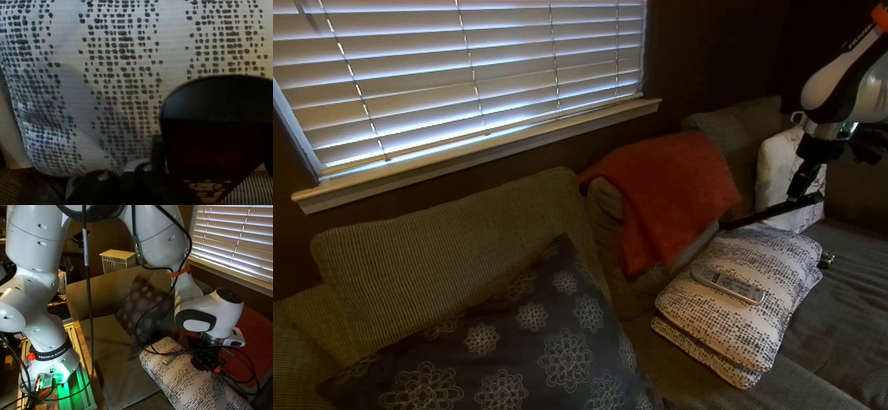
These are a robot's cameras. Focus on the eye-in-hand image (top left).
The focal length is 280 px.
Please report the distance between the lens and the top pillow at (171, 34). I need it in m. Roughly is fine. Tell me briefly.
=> 0.31 m.
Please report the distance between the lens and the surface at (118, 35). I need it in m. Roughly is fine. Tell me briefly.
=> 0.32 m.
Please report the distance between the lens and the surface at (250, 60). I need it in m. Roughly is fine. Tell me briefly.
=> 0.31 m.
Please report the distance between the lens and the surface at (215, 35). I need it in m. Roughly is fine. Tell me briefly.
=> 0.30 m.
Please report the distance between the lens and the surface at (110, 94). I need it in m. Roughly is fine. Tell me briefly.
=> 0.33 m.
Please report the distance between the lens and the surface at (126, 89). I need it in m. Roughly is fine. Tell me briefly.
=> 0.33 m.
